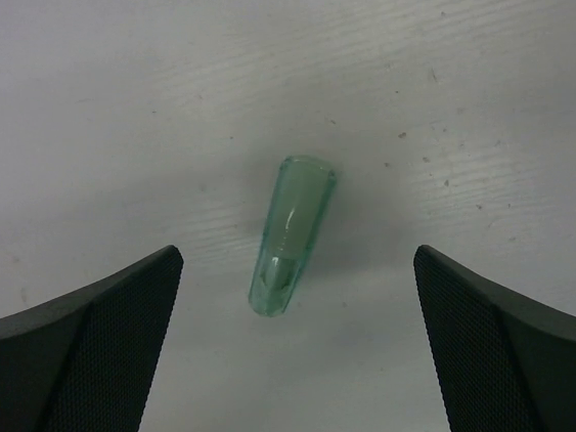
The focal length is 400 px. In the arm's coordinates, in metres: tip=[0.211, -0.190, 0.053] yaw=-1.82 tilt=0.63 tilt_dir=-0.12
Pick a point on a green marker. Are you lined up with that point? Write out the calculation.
Green marker: at (304, 187)
Where the gripper would land, going straight down: (303, 240)
Error right in the picture ≈ 0.001 m
Error up in the picture ≈ 0.025 m
Picture right, in the arm's axes = (cos(yaw), sin(yaw)) = (cos(-1.82), sin(-1.82)) = (-0.247, -0.969)
Picture up, in the arm's axes = (-sin(yaw), cos(yaw)) = (0.969, -0.247)
Move = error right * picture right + error up * picture up = 0.001 * (-0.247, -0.969) + 0.025 * (0.969, -0.247) = (0.024, -0.007) m
Goal = tip + move = (0.211, -0.190) + (0.024, -0.007) = (0.235, -0.197) m
Length of the move = sqrt(0.024^2 + (-0.007)^2) = 0.025 m
Lined up (within 0.02 m)? 0.025 >= 0.02, so no
